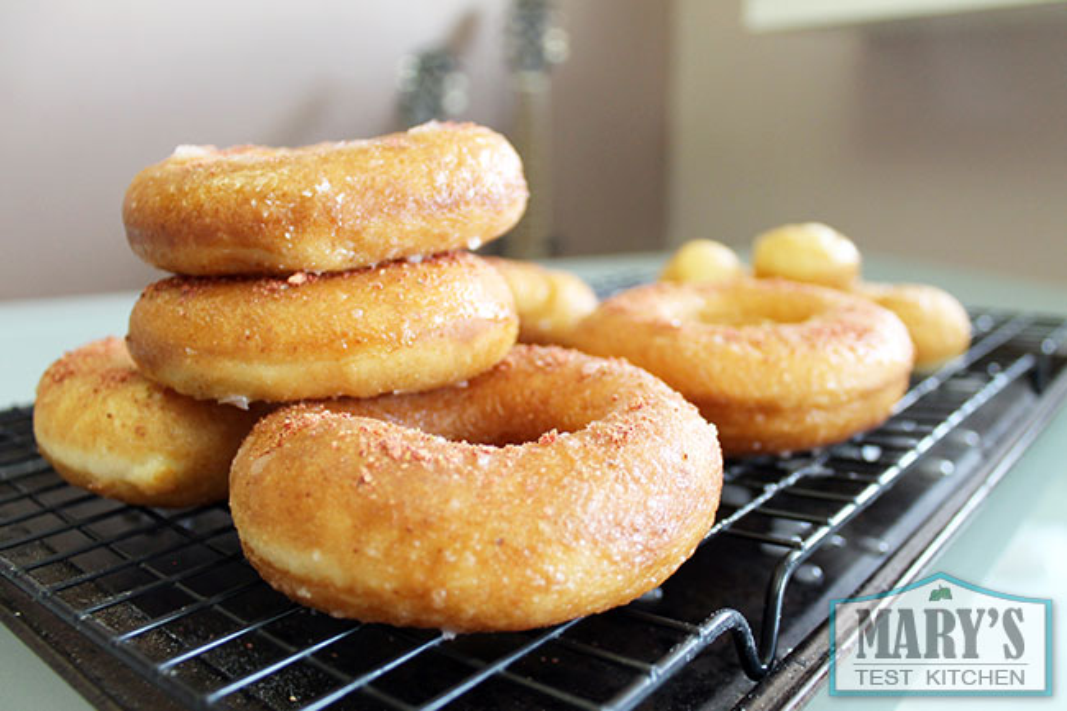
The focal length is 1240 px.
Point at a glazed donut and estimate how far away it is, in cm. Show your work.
Position in the image: (481, 498)
Endpoints: (235, 522), (718, 468)
Apparent size = √((718 - 235)² + (522 - 468)²) = 486 px
Real size ≈ 9.3 cm
Depth = focal length × real size / apparent size = 1240 × 9.3 / 486 = 23.7 cm
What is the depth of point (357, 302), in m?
0.271
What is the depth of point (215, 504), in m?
0.296
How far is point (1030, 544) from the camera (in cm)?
29.0
